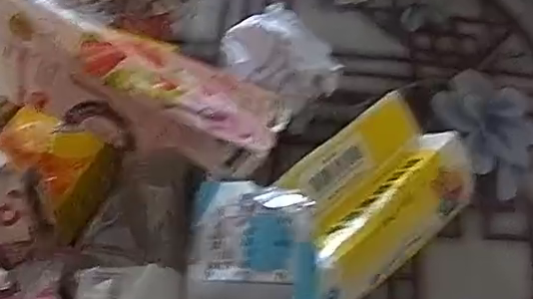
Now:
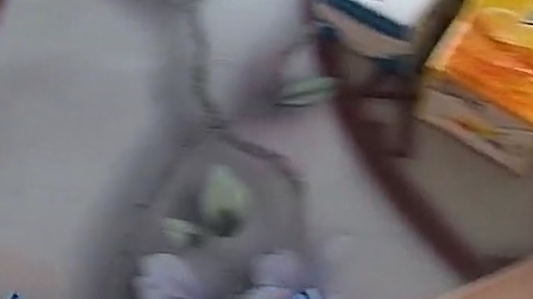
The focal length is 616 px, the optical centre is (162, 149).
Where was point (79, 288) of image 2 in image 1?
out of view
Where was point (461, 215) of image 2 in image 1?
out of view
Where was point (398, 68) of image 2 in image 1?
out of view
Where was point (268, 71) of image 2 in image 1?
out of view
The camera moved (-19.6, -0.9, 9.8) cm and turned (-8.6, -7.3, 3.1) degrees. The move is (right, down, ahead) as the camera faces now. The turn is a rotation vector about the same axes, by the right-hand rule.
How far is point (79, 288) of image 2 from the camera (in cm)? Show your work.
Match in image 1: out of view, so can't triangulate
Depth by eye ≈ 26.0 cm
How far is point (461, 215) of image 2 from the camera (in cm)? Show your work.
Match in image 1: out of view, so can't triangulate
Depth by eye ≈ 23.3 cm
